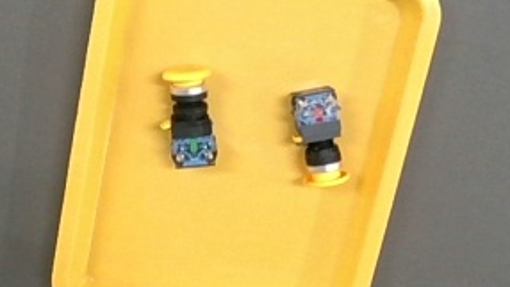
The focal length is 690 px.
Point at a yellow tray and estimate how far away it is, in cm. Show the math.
Position in the image: (106, 152)
Edges: (77, 109), (398, 180)
Size in pixels = √((398 - 77)² + (180 - 109)²) = 329 px
Physical size ≈ 26.6 cm
Distance from the camera = focal length × physical size / size in pixels = 690 × 26.6 / 329 = 55.8 cm
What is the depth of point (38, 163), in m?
0.579
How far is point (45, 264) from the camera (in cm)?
59.9
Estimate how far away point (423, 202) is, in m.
0.601
